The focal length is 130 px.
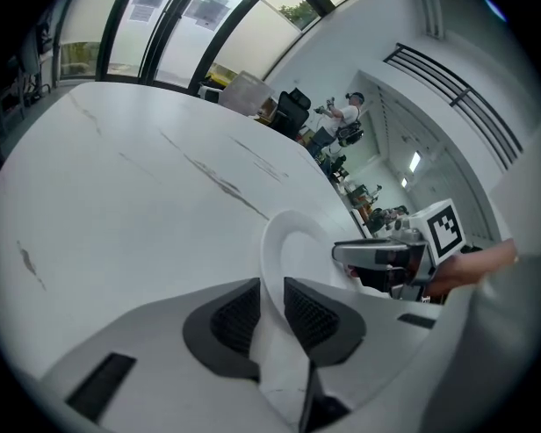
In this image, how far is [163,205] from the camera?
9.4 centimetres

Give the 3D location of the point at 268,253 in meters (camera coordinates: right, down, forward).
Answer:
(-0.002, 0.037, 0.129)

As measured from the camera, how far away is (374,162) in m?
4.51

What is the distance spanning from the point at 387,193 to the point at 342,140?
14.229 ft

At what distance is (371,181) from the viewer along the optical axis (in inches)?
182.89

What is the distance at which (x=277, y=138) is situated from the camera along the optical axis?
35.7cm

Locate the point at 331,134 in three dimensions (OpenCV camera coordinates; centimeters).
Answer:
(89.4, -119.8, 165.0)

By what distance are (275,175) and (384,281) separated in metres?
0.26

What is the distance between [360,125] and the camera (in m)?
1.45

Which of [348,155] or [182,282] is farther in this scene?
[348,155]

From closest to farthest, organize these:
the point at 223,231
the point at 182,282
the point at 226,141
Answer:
the point at 182,282, the point at 223,231, the point at 226,141

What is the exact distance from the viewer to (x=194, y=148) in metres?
0.14

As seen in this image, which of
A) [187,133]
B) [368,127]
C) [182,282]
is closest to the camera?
[182,282]

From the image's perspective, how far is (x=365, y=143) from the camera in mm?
3678

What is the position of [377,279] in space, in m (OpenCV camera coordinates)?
(0.172, 0.104, 0.168)

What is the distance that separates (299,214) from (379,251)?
0.12 metres

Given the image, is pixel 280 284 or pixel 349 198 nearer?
pixel 280 284

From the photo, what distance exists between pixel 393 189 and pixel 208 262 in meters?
6.19

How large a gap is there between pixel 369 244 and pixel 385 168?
6329mm

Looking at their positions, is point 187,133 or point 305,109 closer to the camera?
point 187,133

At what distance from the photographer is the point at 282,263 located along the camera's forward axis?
0.460 feet

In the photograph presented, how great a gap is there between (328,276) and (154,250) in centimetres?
20.6

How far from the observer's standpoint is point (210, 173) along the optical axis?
0.14 m
